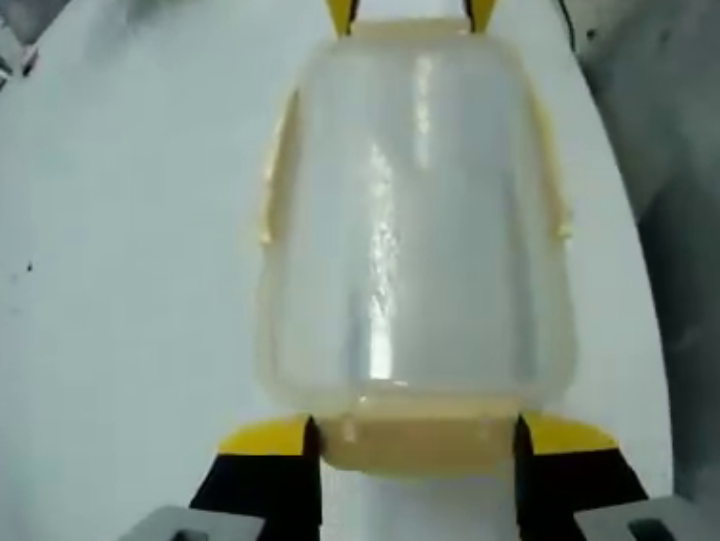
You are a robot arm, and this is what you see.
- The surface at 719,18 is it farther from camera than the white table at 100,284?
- no
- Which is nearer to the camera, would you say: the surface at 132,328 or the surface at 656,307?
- the surface at 656,307
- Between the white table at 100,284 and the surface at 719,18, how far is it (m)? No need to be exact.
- about 0.54 meters
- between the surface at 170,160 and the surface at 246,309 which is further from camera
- the surface at 170,160
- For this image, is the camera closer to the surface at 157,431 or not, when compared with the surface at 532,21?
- yes
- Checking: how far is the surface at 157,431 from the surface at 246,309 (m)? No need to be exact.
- about 0.12 meters
